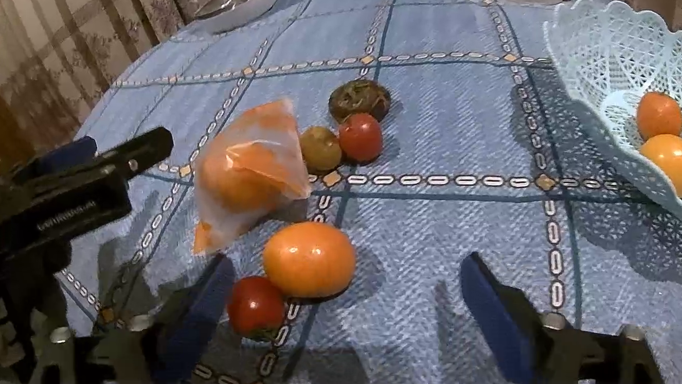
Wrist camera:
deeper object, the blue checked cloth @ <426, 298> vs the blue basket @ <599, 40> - the blue basket
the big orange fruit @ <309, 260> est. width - 4.2cm
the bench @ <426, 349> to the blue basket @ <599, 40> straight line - 26.2cm
